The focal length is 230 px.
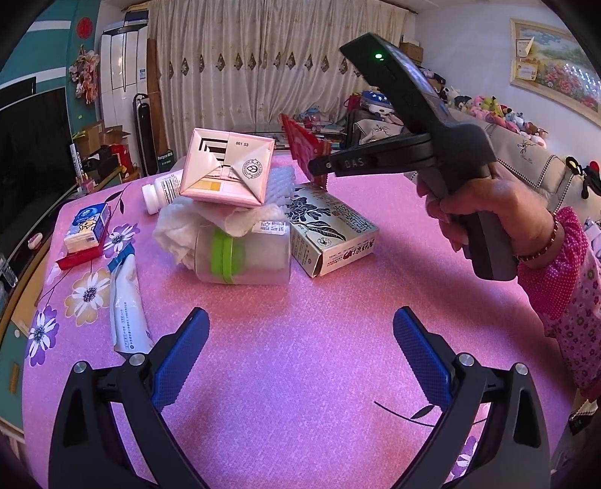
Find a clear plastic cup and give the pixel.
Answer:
[244, 259]

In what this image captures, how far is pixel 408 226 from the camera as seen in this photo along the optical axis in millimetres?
279

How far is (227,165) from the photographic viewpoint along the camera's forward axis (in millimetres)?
118

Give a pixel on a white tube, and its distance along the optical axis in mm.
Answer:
[126, 305], 132 mm

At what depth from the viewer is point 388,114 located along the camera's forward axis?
191.4 centimetres

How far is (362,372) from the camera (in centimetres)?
13.6

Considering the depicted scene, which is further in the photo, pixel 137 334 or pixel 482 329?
pixel 482 329

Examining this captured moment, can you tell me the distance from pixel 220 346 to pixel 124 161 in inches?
89.09

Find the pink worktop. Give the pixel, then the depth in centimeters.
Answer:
(300, 338), 15.5 centimeters

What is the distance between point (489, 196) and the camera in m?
0.104

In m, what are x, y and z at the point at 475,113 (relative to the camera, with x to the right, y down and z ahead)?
(1.500, -1.127, 1.317)

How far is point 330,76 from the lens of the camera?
84.26 inches

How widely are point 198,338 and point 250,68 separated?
2.826 m

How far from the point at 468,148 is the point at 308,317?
15.9 cm

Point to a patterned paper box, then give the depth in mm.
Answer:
(327, 229), 207 mm

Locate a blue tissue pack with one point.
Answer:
[87,225]

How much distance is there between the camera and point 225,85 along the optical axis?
6.783ft

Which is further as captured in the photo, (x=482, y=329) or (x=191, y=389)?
(x=482, y=329)

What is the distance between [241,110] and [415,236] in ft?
8.917

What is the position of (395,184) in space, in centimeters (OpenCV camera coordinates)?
(16.4, -10.4, 36.8)

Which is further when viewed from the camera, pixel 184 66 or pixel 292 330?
pixel 184 66

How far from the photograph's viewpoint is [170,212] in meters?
0.152
